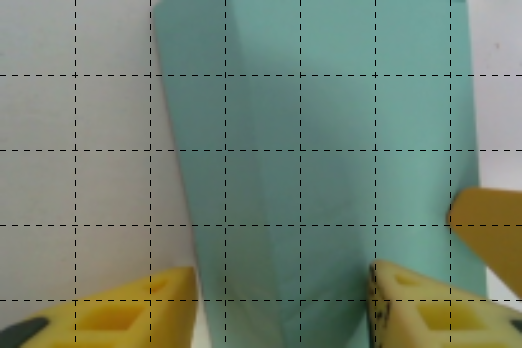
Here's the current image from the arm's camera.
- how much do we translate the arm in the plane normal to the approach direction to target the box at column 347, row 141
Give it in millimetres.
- 17mm to the right, then 36mm up.
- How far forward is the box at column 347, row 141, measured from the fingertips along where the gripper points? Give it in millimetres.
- 15mm.
